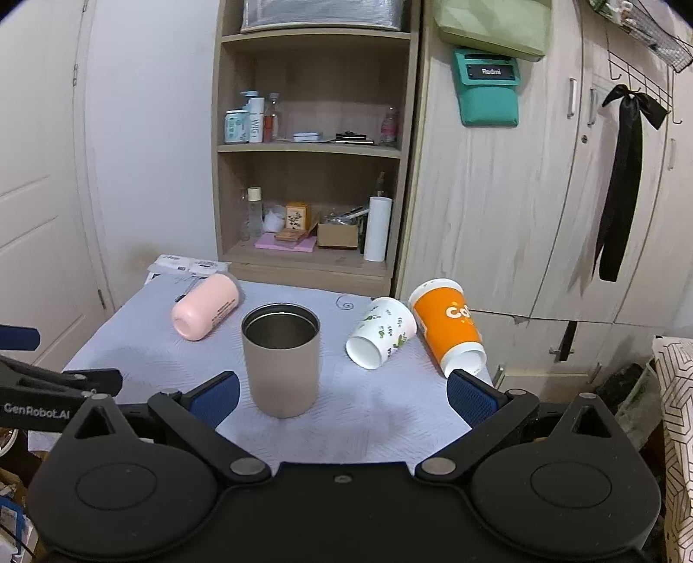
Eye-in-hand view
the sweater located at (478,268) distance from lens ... not visible
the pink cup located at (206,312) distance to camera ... 0.403m
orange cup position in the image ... (448,327)
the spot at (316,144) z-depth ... 0.694m
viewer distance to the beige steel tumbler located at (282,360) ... 0.273m
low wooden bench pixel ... not in view
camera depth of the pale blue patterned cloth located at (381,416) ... 0.334m
